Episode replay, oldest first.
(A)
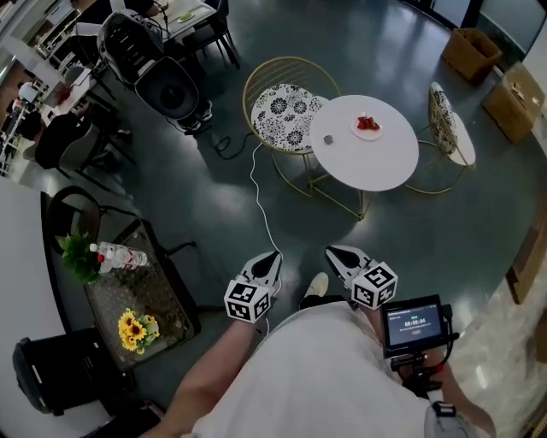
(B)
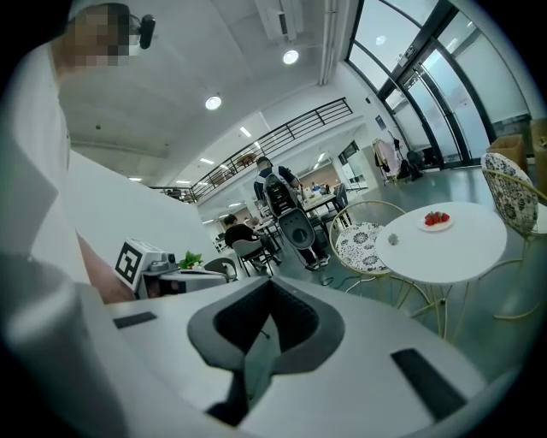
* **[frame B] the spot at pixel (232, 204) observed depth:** 5.61 m
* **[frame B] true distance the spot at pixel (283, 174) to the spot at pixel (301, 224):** 0.63 m
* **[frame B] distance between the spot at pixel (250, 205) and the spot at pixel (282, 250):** 2.48 m
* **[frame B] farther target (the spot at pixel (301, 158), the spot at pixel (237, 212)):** the spot at pixel (237, 212)
